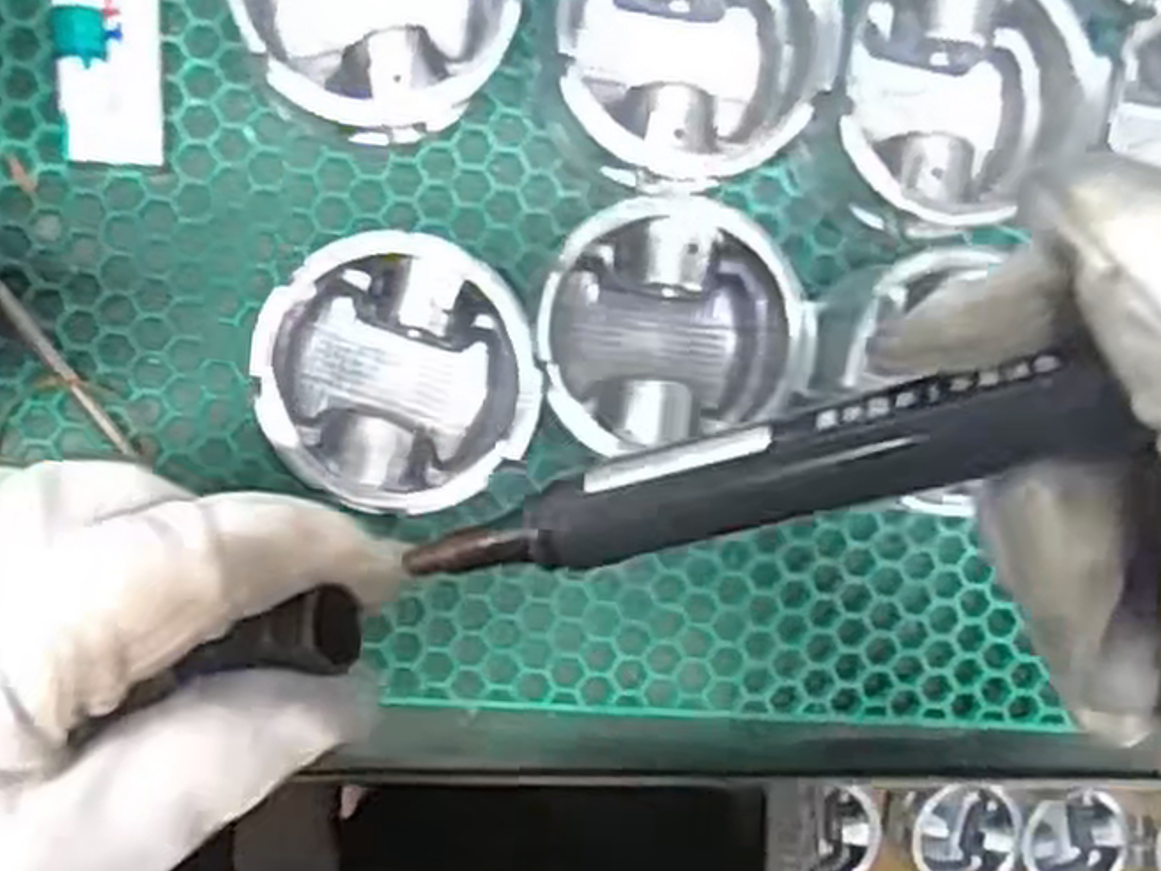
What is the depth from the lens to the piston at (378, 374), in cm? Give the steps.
Opposite edges: (250, 374), (541, 374)
Real size parallel to the image plane ≈ 8.7 cm
Size in the image = 541 - 250 = 291 px
Focal length ≈ 1290 px
Depth = focal length * real size / size in the image = 1290 * 8.7 / 291 = 38.6 cm
